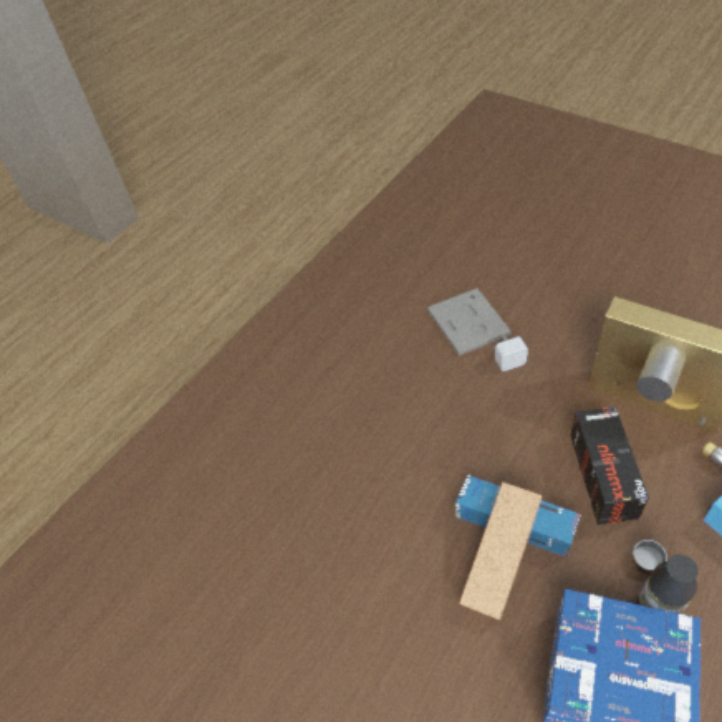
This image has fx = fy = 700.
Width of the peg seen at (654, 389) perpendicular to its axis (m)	0.04 metres
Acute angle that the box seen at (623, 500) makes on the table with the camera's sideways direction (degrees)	86 degrees
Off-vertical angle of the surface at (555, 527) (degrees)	89 degrees
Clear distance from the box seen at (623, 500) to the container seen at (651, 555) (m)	0.03 metres
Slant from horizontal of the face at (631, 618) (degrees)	0 degrees
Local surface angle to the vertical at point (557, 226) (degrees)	90 degrees
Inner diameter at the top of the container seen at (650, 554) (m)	0.03 metres
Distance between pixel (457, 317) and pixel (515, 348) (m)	0.12 metres
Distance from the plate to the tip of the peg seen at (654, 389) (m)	0.06 metres
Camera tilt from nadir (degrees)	41 degrees
